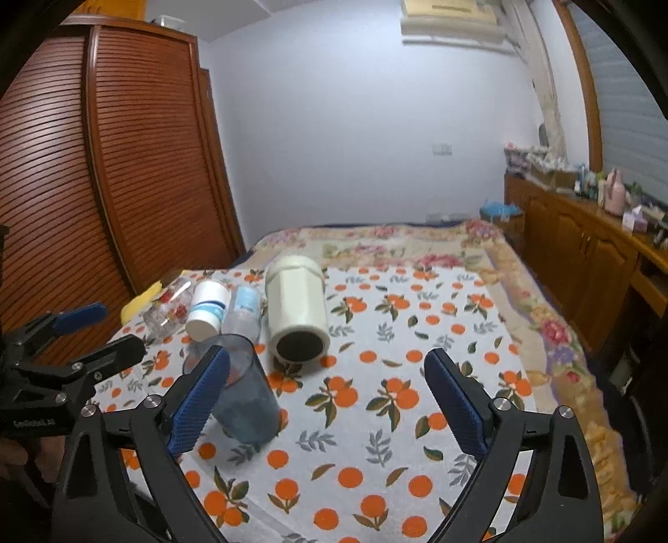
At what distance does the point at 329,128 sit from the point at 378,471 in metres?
2.272

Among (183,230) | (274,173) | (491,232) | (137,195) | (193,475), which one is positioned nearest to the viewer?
(193,475)

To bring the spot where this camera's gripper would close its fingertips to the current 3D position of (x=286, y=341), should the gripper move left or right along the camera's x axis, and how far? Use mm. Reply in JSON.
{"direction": "left", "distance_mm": 46}

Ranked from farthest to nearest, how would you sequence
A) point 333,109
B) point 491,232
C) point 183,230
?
point 333,109, point 491,232, point 183,230

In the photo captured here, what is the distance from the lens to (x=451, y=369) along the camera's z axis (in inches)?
3.49

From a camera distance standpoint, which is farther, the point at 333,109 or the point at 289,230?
the point at 333,109

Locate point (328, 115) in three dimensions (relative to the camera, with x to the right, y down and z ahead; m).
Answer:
(0.016, -1.371, 1.872)

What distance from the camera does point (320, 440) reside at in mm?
211

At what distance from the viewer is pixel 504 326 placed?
294 mm

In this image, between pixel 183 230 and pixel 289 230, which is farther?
pixel 289 230

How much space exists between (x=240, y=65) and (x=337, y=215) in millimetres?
1801

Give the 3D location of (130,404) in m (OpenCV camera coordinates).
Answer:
(-0.272, 0.176, 0.245)

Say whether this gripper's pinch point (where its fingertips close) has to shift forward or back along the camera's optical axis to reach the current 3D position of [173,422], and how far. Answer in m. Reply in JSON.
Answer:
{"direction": "back", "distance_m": 0.068}

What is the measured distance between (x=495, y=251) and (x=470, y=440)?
3.946 ft

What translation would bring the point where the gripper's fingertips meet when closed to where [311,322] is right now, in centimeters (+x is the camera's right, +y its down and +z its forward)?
(-1.8, 1.3, 14.7)

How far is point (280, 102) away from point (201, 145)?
44.61 inches

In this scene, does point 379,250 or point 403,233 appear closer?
point 379,250

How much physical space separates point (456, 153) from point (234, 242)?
188.7 cm

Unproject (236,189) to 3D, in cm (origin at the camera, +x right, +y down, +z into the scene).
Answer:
(-91.1, -89.3, 238.5)

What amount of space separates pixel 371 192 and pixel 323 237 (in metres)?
0.978

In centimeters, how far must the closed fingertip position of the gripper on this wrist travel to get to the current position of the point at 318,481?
14.9

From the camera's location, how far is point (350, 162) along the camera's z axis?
80.90 inches

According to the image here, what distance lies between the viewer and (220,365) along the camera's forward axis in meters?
0.102

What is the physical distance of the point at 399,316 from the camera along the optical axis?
1.182 ft

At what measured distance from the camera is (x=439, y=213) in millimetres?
2098

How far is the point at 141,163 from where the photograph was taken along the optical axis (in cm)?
78.5

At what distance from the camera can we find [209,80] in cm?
178.6
